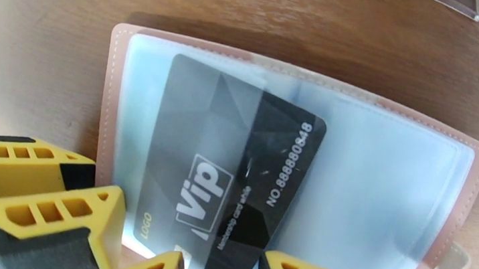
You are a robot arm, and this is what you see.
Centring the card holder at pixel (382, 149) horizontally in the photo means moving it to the left.
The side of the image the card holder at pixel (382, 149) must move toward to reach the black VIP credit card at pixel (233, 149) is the left.
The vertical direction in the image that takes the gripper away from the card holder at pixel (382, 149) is down.
